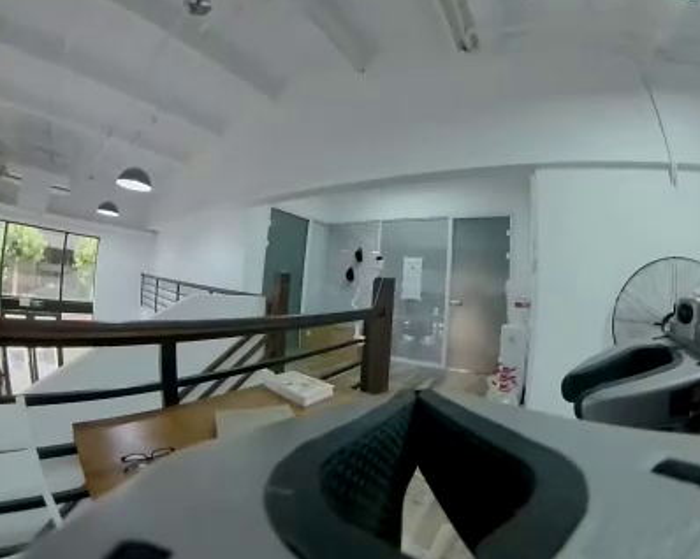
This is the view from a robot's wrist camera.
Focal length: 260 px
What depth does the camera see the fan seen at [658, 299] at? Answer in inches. approx. 36.9in
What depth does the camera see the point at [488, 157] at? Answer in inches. approx. 70.3in
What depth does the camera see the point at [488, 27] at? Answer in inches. approx. 61.0in
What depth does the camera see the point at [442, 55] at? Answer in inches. approx. 80.1in
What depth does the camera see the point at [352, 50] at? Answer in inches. approx. 92.3in
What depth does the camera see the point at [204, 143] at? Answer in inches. approx. 180.5in
